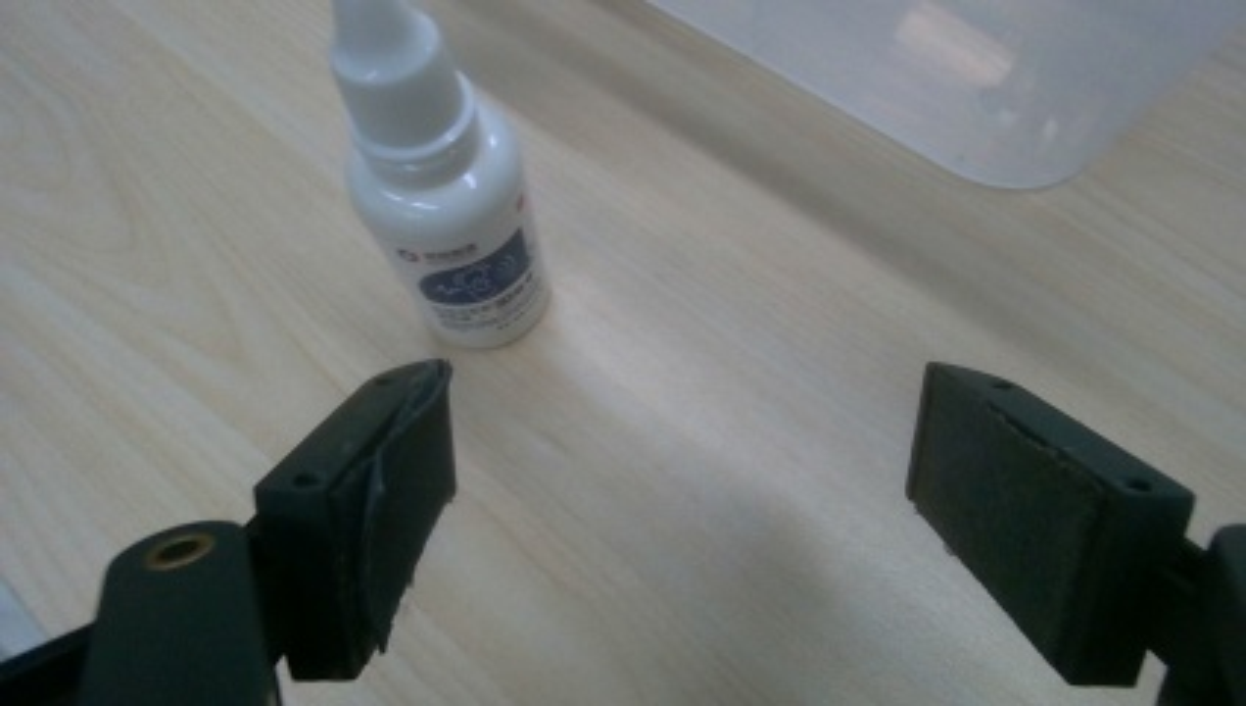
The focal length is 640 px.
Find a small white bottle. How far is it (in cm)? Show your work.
Pixel: (433, 172)
Endpoints: (352, 187), (518, 151)
Size in the image = √((518 - 352)² + (187 - 151)²) = 170 px
True size ≈ 2.8 cm
Distance = focal length · true size / size in the image = 640 · 2.8 / 170 = 10.5 cm
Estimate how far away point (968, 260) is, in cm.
15.8
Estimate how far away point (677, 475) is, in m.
0.139
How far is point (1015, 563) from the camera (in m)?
0.076
